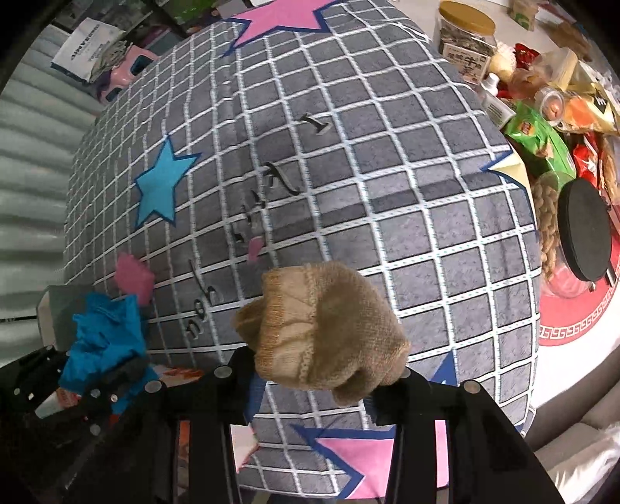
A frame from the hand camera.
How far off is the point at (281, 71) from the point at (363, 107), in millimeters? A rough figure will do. Somewhere around 113 millimeters.
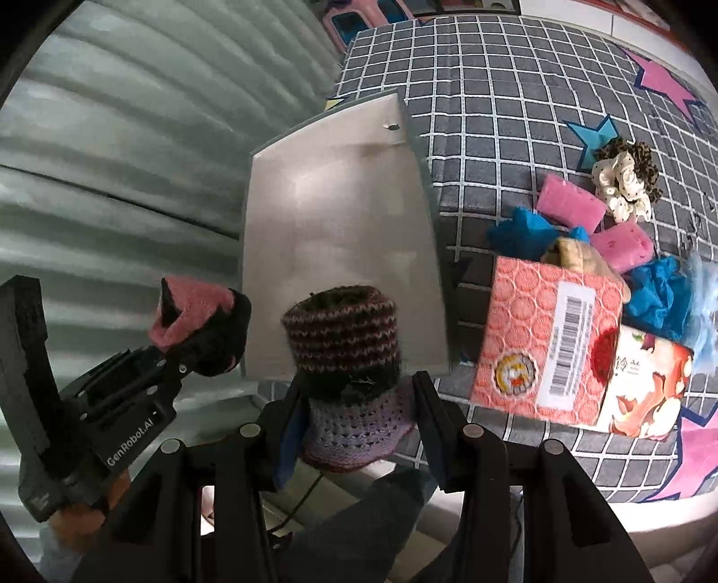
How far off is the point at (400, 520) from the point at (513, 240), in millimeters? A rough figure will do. Somewhere around 444 millimeters.
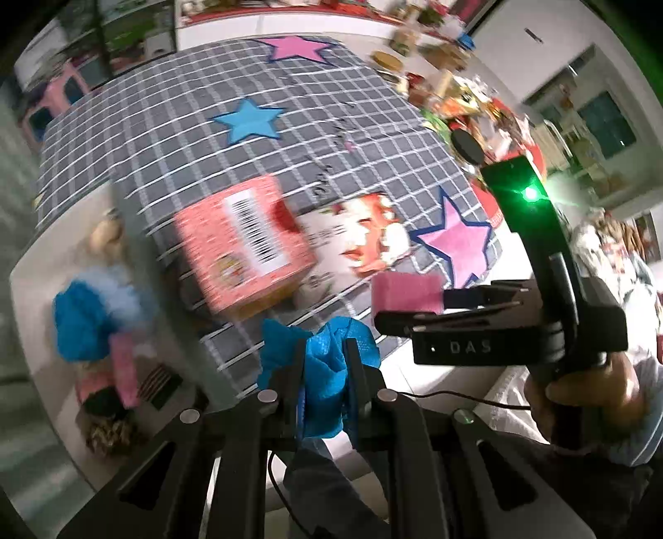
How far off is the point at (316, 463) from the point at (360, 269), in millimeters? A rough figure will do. Somewhere around 430 millimeters.
